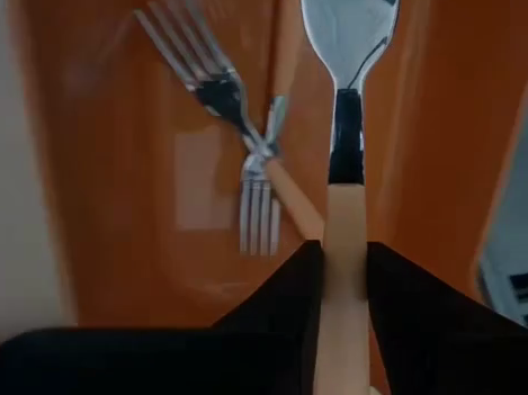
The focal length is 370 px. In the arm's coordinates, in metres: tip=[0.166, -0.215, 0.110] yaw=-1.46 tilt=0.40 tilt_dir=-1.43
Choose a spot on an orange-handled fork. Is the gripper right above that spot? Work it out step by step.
Orange-handled fork: pixel (345, 169)
Spot straight below the gripper: (252, 166)
Gap right in the picture ≈ -0.002 m
Gap up in the picture ≈ 0.027 m
Picture right, in the arm's axes = (cos(yaw), sin(yaw)) = (cos(-1.46), sin(-1.46)) = (0.111, -0.994)
Picture up, in the arm's axes = (-sin(yaw), cos(yaw)) = (0.994, 0.111)
Move = gap right × picture right + gap up × picture up = -0.002 × (0.111, -0.994) + 0.027 × (0.994, 0.111) = (0.027, 0.005) m
Target = tip + move = (0.166, -0.215) + (0.027, 0.005) = (0.193, -0.210) m
Distance to move = √(0.027² + 0.005²) = 0.027 m
Lined up (within 0.02 m)? 0.027 ≥ 0.02, so no
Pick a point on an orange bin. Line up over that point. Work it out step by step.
Orange bin: pixel (459, 159)
Spot straight below the gripper: (252, 166)
Gap right in the picture ≈ 0.113 m
Gap up in the picture ≈ 0.004 m
Picture right, in the arm's axes = (cos(yaw), sin(yaw)) = (cos(-1.46), sin(-1.46)) = (0.111, -0.994)
Picture up, in the arm's axes = (-sin(yaw), cos(yaw)) = (0.994, 0.111)
Move = gap right × picture right + gap up × picture up = 0.113 × (0.111, -0.994) + 0.004 × (0.994, 0.111) = (0.017, -0.112) m
Target = tip + move = (0.166, -0.215) + (0.017, -0.112) = (0.183, -0.327) m
Distance to move = √(0.017² + (-0.112)²) = 0.113 m
Lined up before the move (within 0.02 m)? 0.113 ≥ 0.02, so no
